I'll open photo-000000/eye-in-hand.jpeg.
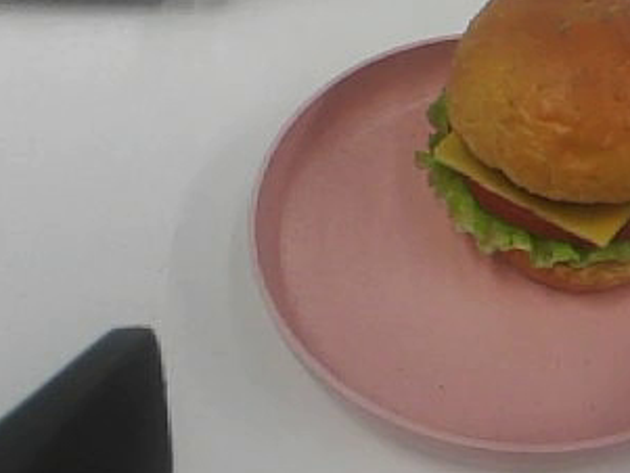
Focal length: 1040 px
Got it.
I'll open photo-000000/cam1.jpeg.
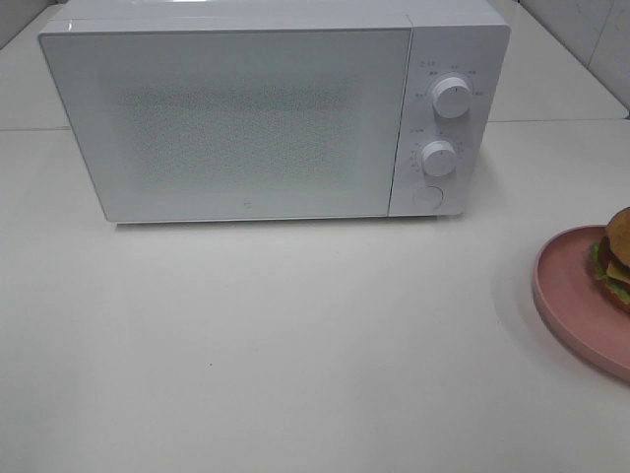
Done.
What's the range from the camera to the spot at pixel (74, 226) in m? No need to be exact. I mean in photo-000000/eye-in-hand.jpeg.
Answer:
0.44 meters
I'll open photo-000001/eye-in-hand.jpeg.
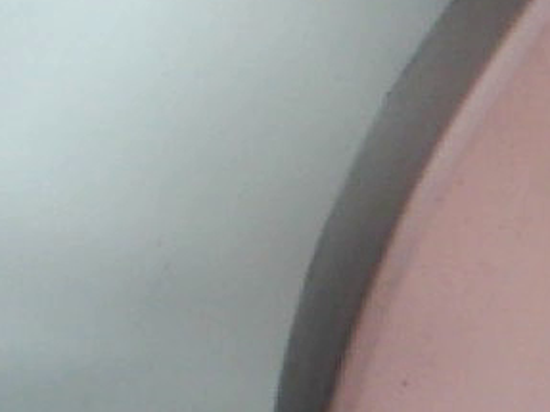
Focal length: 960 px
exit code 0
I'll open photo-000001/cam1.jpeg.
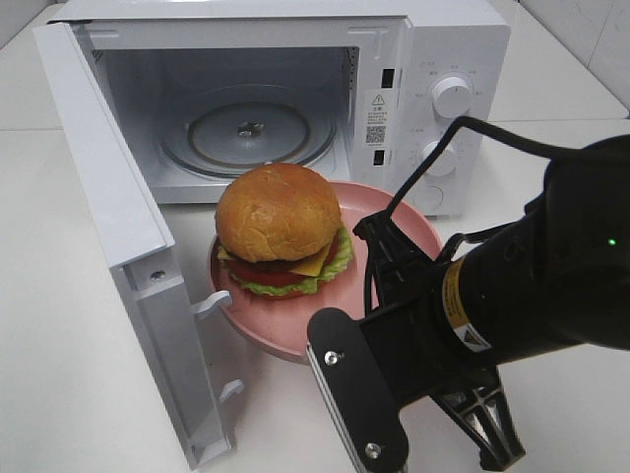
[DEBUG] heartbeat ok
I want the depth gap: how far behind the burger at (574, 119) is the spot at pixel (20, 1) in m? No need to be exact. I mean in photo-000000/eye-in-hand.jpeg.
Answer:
0.18 meters
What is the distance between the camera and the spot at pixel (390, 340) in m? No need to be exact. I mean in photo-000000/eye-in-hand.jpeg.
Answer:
0.39 meters
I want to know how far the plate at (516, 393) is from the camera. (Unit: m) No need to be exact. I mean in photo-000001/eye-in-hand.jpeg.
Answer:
0.14 meters
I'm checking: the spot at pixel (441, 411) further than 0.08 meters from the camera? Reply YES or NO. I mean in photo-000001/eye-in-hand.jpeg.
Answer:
YES
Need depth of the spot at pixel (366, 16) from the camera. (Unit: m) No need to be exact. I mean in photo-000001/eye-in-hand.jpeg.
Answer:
0.22 meters
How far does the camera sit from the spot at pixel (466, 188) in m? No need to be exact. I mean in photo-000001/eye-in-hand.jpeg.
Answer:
0.12 meters
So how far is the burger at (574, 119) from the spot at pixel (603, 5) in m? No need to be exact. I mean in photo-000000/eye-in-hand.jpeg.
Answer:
0.05 meters
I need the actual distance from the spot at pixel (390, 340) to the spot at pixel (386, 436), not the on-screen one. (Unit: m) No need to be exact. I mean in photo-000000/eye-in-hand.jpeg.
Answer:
0.03 meters
